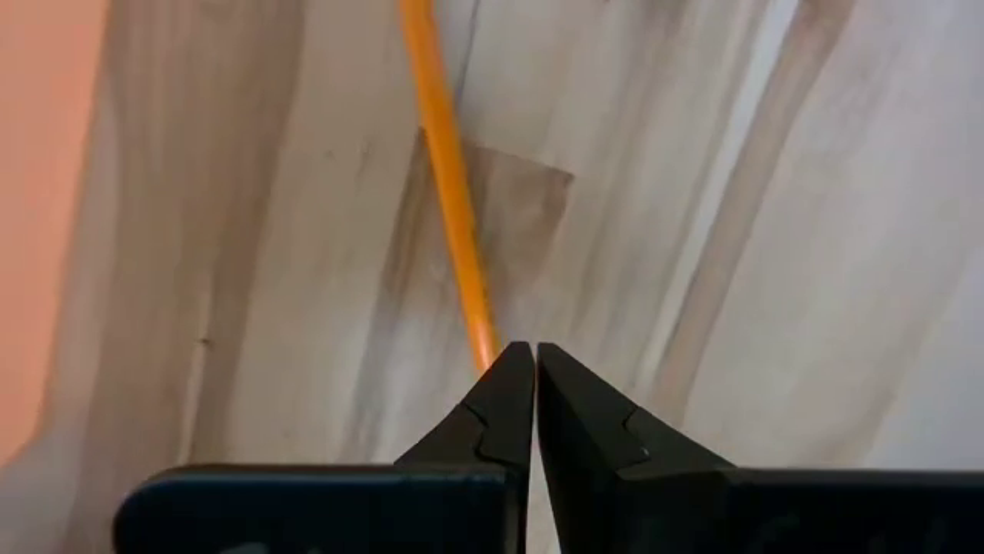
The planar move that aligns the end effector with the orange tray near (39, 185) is 12 centimeters left and 4 centimeters up.
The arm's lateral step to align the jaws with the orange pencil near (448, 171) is 2 centimeters left.
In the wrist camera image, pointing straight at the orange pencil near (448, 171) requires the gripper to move up.
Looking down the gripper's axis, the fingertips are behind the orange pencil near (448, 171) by 3 centimeters.
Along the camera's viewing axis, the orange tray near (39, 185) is 12 centimeters out.
